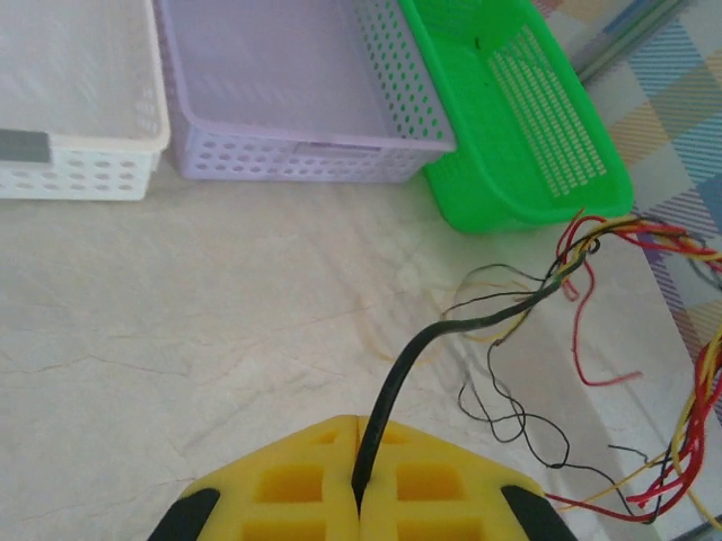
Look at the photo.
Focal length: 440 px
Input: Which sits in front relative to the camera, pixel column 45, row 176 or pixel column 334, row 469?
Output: pixel column 334, row 469
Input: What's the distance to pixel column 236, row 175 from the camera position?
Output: 14.7 inches
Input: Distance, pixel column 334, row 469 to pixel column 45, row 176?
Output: 11.7 inches
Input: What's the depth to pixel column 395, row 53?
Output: 18.9 inches
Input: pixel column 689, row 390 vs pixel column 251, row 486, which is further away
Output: pixel column 689, row 390
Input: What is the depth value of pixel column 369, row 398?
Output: 14.4 inches
